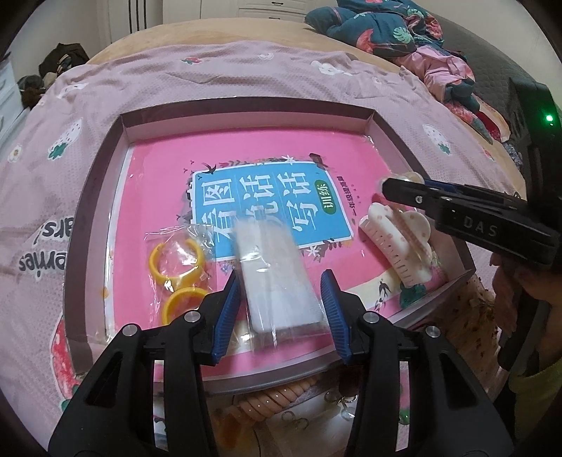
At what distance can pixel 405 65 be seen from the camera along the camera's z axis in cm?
68.9

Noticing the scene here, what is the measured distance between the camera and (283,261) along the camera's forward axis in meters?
0.114

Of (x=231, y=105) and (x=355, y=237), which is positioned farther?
(x=231, y=105)

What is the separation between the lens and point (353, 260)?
159 millimetres

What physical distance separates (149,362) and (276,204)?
13.8cm

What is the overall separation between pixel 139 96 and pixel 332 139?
265 mm

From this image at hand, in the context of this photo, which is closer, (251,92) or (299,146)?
(299,146)

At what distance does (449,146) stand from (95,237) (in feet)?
1.693

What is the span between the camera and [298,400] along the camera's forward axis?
3.85 inches

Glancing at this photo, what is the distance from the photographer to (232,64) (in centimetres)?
29.2

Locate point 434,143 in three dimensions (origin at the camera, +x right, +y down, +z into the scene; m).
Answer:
(0.263, -0.138, 0.284)

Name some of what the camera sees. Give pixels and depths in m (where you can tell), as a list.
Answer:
- shallow box (105, 197): 0.134 m
- clear plastic packet (278, 278)
- coiled peach hair tie (267, 401)

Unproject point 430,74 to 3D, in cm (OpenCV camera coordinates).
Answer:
(62.1, -62.1, 57.2)

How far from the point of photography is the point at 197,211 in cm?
15.4

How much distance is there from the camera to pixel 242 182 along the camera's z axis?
0.570 feet

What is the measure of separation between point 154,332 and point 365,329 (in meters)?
0.080

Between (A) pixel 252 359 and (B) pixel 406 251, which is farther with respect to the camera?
(B) pixel 406 251

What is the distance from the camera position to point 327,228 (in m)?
0.169
